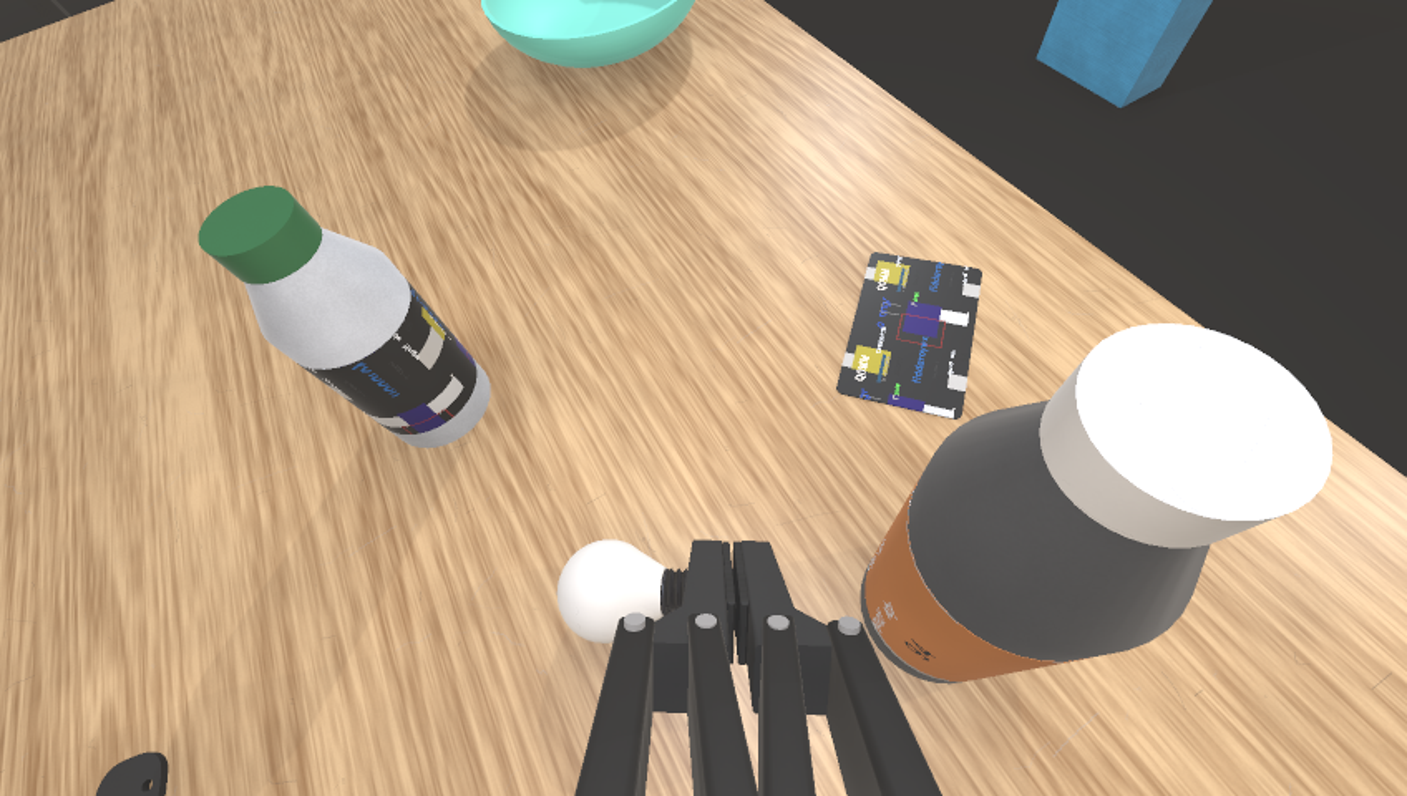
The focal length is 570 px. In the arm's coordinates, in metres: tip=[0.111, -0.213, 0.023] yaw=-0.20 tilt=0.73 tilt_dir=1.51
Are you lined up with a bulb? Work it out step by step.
Bulb: at (614, 589)
Going straight down, the gripper lands at: (742, 603)
Offset right in the picture ~ -0.041 m
Offset up in the picture ~ 0.000 m
Picture right, in the arm's axes = (cos(yaw), sin(yaw)) = (cos(-0.20), sin(-0.20)) = (0.980, -0.199)
Picture up, in the arm's axes = (-sin(yaw), cos(yaw)) = (0.199, 0.980)
Move = offset right * picture right + offset up * picture up = -0.041 * (0.980, -0.199) + 0.000 * (0.199, 0.980) = (-0.040, 0.008) m
Goal = tip + move = (0.111, -0.213) + (-0.040, 0.008) = (0.071, -0.205) m
Length of the move = sqrt((-0.040)**2 + 0.008**2) = 0.041 m
Lined up (within 0.02 m)? 0.041 >= 0.02, so no
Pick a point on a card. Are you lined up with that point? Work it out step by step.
Card: at (913, 335)
Going straight down, the gripper lands at: (742, 603)
Offset right in the picture ~ 0.083 m
Offset up in the picture ~ 0.119 m
Picture right, in the arm's axes = (cos(yaw), sin(yaw)) = (cos(-0.20), sin(-0.20)) = (0.980, -0.199)
Picture up, in the arm's axes = (-sin(yaw), cos(yaw)) = (0.199, 0.980)
Move = offset right * picture right + offset up * picture up = 0.083 * (0.980, -0.199) + 0.119 * (0.199, 0.980) = (0.105, 0.100) m
Goal = tip + move = (0.111, -0.213) + (0.105, 0.100) = (0.216, -0.113) m
Length of the move = sqrt(0.105**2 + 0.100**2) = 0.145 m
Lined up (within 0.02 m)? 0.145 >= 0.02, so no
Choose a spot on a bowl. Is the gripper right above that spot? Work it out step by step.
Bowl: at (581, 22)
Going straight down, the gripper lands at: (742, 603)
Offset right in the picture ~ -0.110 m
Offset up in the picture ~ 0.415 m
Picture right, in the arm's axes = (cos(yaw), sin(yaw)) = (cos(-0.20), sin(-0.20)) = (0.980, -0.199)
Picture up, in the arm's axes = (-sin(yaw), cos(yaw)) = (0.199, 0.980)
Move = offset right * picture right + offset up * picture up = -0.110 * (0.980, -0.199) + 0.415 * (0.199, 0.980) = (-0.025, 0.429) m
Goal = tip + move = (0.111, -0.213) + (-0.025, 0.429) = (0.086, 0.216) m
Length of the move = sqrt((-0.025)**2 + 0.429**2) = 0.430 m
Lined up (within 0.02 m)? 0.430 >= 0.02, so no
